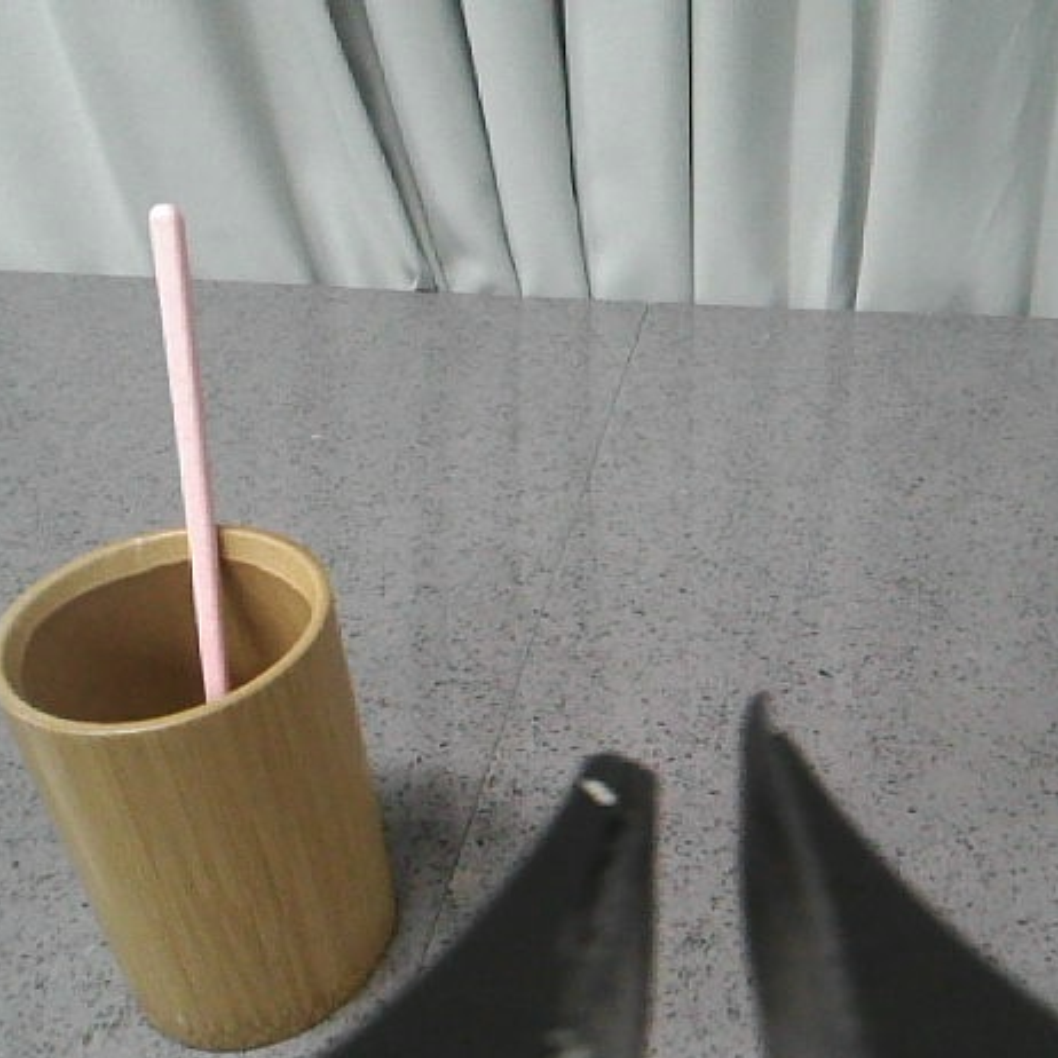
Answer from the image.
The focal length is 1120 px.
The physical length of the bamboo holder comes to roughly 148 mm.
